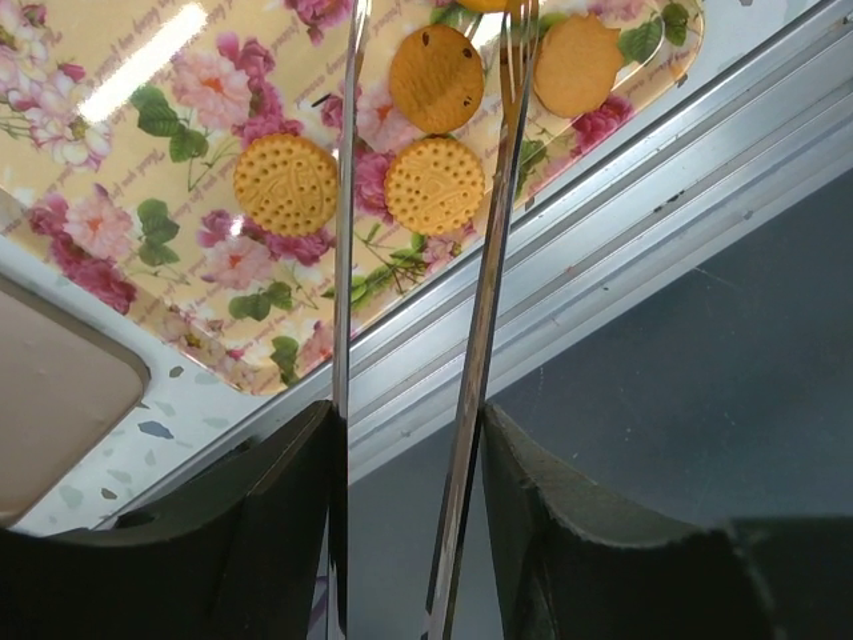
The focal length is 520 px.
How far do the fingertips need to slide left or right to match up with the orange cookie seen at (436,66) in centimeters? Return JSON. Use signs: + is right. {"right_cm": 1.0}
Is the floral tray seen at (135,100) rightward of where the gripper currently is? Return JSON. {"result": false}
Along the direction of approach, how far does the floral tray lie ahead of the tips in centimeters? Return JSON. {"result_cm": 13.8}
